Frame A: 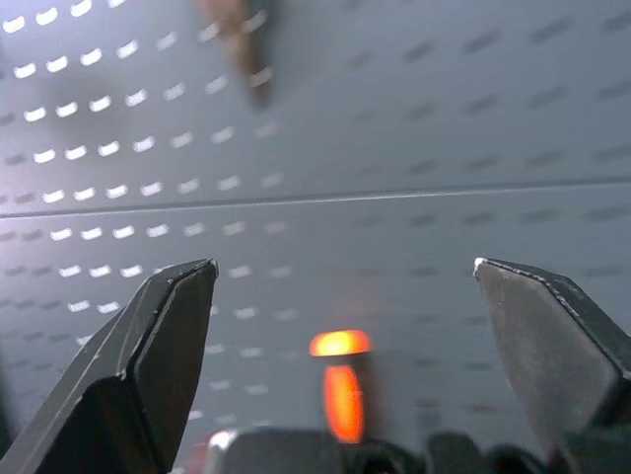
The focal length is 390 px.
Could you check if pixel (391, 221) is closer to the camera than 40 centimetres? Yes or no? Yes.
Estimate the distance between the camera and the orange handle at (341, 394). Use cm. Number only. 22.0
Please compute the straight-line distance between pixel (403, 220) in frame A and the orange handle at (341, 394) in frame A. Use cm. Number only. 10.4
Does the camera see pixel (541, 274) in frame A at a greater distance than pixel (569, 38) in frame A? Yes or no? No.
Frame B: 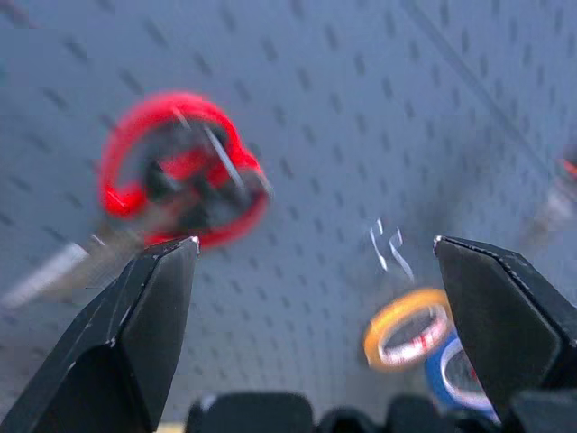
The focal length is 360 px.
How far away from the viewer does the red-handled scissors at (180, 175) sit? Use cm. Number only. 17.9
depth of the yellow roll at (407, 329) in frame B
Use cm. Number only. 35.0
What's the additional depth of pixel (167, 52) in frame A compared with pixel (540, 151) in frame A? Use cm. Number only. 3.3
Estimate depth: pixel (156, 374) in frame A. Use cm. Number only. 6.9
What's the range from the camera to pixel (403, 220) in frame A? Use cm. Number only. 19.5
